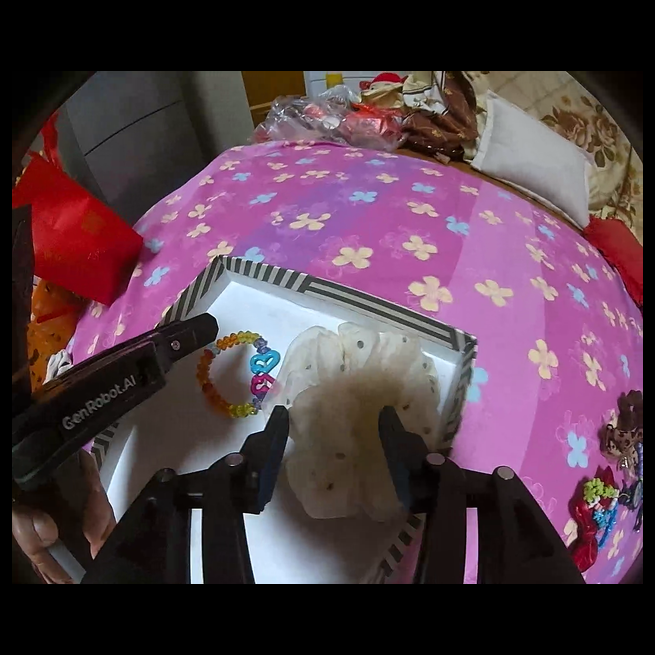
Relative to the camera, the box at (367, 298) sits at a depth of 0.16m.
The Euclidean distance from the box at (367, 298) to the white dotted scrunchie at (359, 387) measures 0.06m.
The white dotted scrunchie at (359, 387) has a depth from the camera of 0.13m.
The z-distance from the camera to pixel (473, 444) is 0.14m.
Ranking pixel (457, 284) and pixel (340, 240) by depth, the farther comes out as pixel (340, 240).
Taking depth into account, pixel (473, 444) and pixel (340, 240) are 0.23m apart.
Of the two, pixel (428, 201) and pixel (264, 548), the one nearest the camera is pixel (264, 548).
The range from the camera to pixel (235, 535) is 0.04m.
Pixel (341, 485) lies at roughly 0.11m from the camera.
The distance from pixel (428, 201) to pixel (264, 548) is 0.42m.
